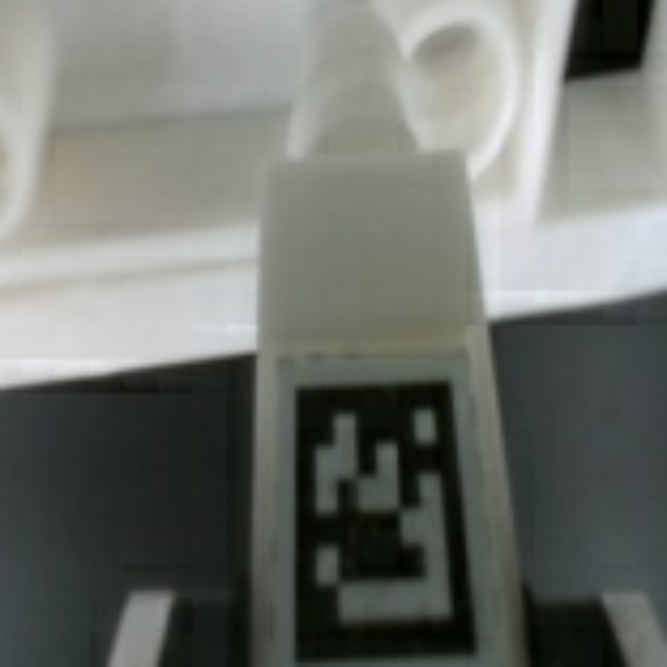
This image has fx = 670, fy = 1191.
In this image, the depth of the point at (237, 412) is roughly 25.7 cm.
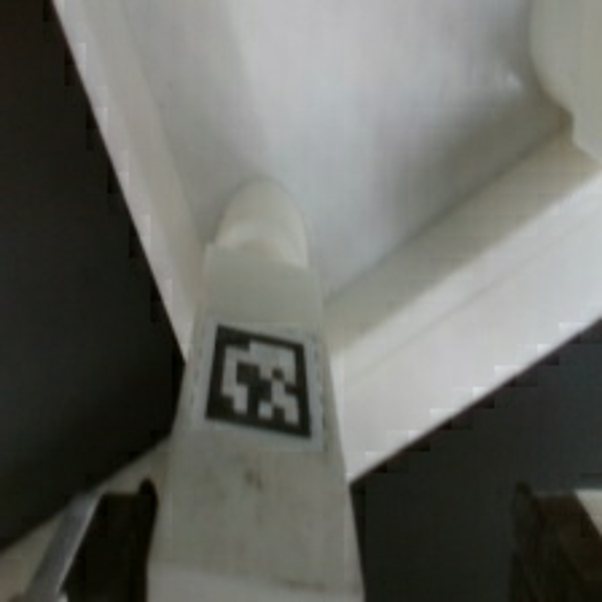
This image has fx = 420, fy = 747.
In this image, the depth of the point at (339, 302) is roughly 15.1 cm.
